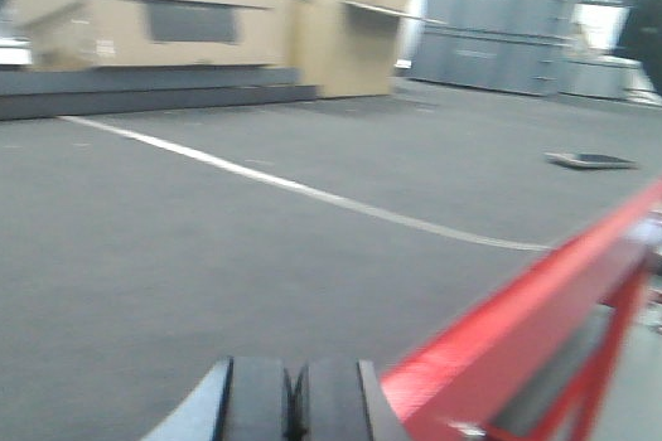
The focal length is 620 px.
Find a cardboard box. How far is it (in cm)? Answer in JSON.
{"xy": [75, 30], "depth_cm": 116.3}
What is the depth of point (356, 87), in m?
1.757
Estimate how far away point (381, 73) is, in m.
1.827
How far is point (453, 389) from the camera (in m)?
0.415
